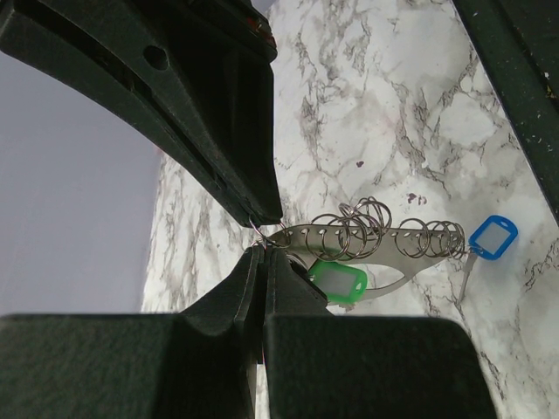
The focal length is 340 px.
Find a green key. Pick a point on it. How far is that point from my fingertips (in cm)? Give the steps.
Where the fingertips would meet: pixel (266, 257), depth ≈ 14.9 cm
Green key: pixel (339, 282), depth ≈ 18.4 cm
Forward = object depth − fingertip depth = 18.4 − 14.9 = 3.5 cm
Right of the fingertips ≈ 3.7 cm
Down from the fingertips ≈ 1.8 cm
Distance = √(forward² + right² + down²) = √(3.5² + 3.7² + 1.8²) = 5.4 cm
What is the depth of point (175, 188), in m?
0.757
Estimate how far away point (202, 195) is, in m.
0.645
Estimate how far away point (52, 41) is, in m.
0.119
